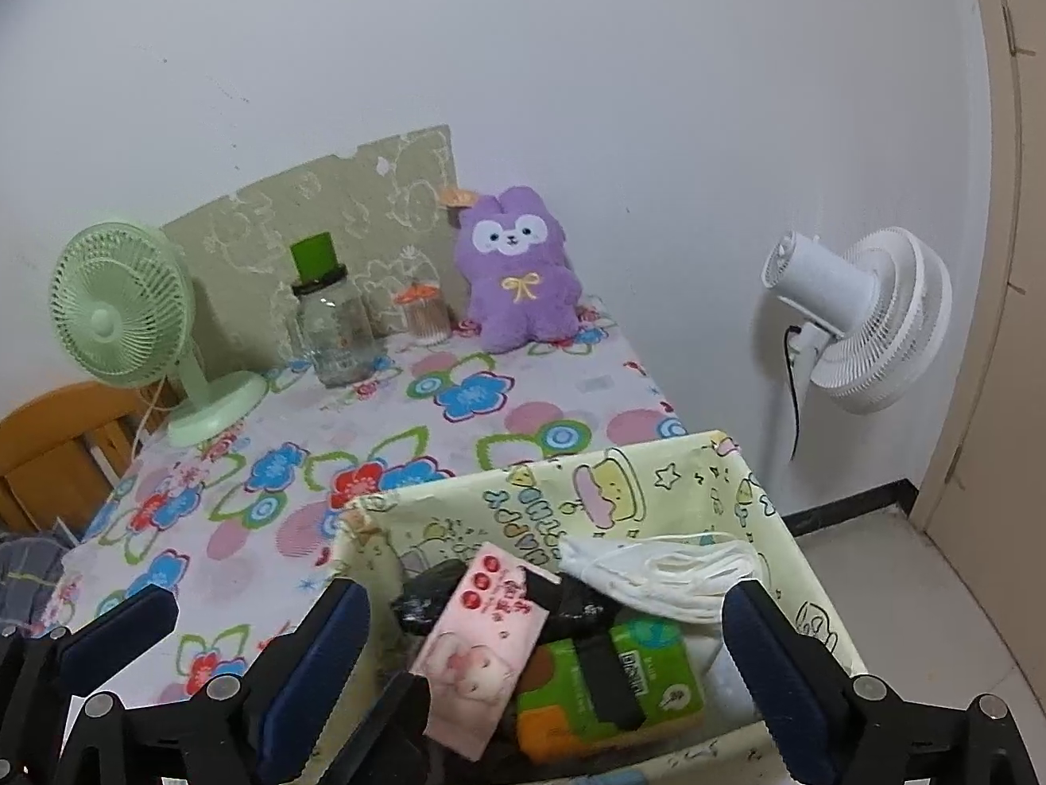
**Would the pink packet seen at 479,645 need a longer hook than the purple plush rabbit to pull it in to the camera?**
no

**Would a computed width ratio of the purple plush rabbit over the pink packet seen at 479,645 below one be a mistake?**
yes

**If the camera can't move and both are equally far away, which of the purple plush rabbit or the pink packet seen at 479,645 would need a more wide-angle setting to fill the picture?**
the purple plush rabbit

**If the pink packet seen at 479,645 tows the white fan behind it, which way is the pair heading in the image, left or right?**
left

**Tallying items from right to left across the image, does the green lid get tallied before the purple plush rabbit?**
no

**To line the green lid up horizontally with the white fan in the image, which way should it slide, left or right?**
right

